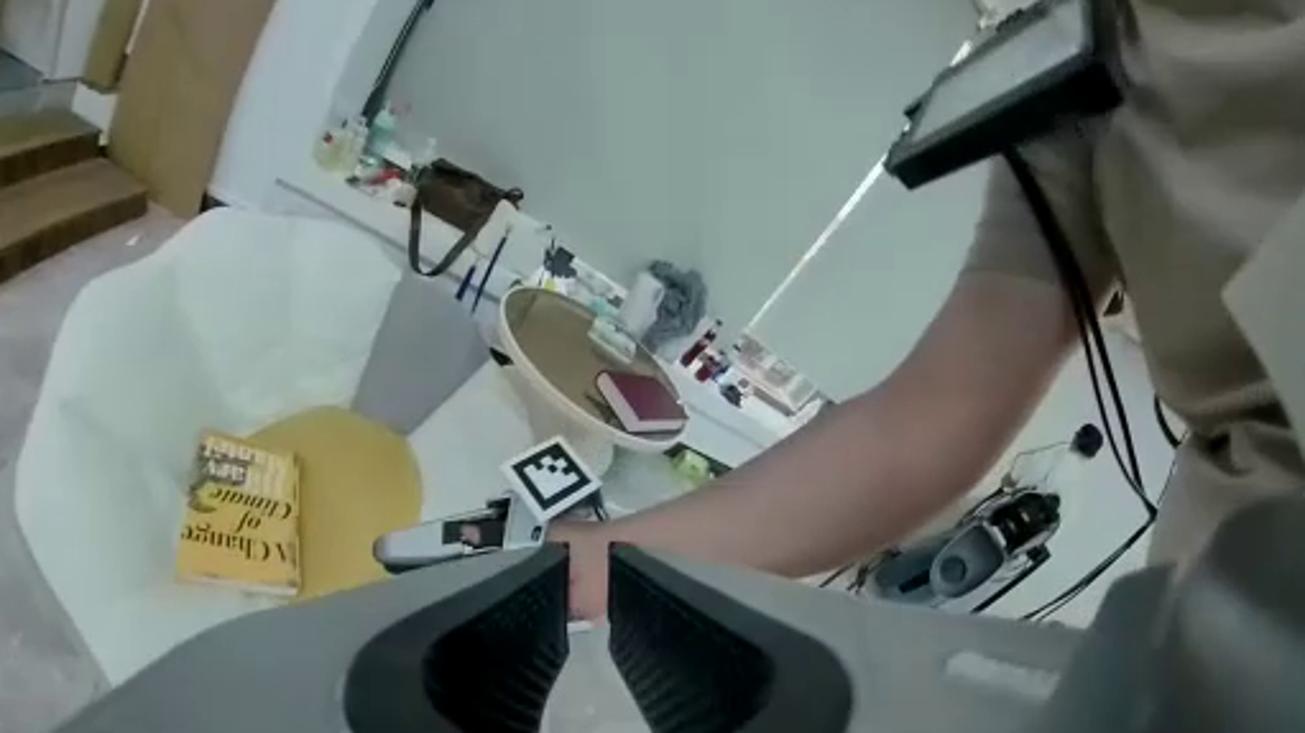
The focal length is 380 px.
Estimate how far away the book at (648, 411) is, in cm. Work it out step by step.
Actual size ≈ 17.1 cm
Opposite edges: (622, 371), (663, 433)
Size in the image = √((663 - 622)² + (433 - 371)²) = 74 px
Distance = focal length × actual size / size in the image = 380 × 17.1 / 74 = 87.8 cm
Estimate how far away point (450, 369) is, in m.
0.797
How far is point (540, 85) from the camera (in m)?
1.128
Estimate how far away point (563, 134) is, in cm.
121.3
